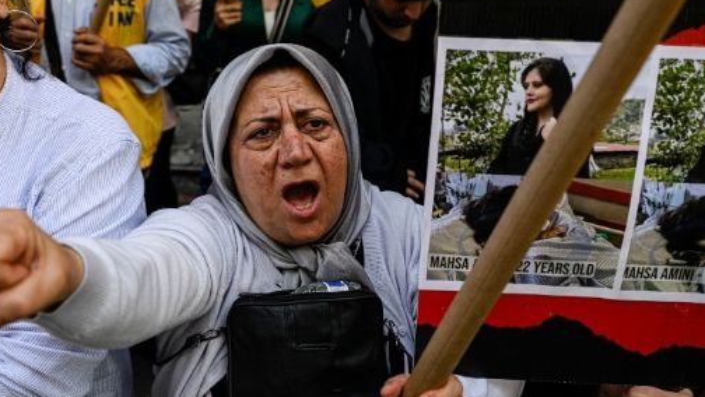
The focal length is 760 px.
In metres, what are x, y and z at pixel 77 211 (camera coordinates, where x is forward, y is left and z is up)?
(1.34, 0.49, -0.02)

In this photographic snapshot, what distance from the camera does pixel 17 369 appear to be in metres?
1.29

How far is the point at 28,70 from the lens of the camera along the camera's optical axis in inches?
62.3

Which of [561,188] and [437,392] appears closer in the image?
[561,188]

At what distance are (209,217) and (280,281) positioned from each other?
0.20 metres

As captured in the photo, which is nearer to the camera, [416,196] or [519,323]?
[519,323]

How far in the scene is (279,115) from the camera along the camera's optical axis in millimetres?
1670

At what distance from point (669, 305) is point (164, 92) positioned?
2.87 meters

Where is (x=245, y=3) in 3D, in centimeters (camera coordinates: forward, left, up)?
(395, 56, 103)

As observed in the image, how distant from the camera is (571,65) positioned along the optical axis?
1.15 metres

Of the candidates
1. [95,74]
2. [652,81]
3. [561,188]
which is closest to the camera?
[561,188]

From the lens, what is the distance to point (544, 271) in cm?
127

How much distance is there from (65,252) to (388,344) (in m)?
0.77

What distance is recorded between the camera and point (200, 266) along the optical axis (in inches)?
56.1

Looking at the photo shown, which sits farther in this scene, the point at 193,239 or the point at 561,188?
the point at 193,239

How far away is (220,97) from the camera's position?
173 centimetres

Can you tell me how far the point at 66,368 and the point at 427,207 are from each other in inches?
27.3

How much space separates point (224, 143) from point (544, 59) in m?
0.81

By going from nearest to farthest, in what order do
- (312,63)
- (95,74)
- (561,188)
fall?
(561,188)
(312,63)
(95,74)

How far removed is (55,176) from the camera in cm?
137

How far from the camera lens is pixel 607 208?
1.23m

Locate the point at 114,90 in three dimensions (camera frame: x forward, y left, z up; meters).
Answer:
(3.23, 1.03, 0.47)

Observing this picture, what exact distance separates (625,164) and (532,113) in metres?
0.17
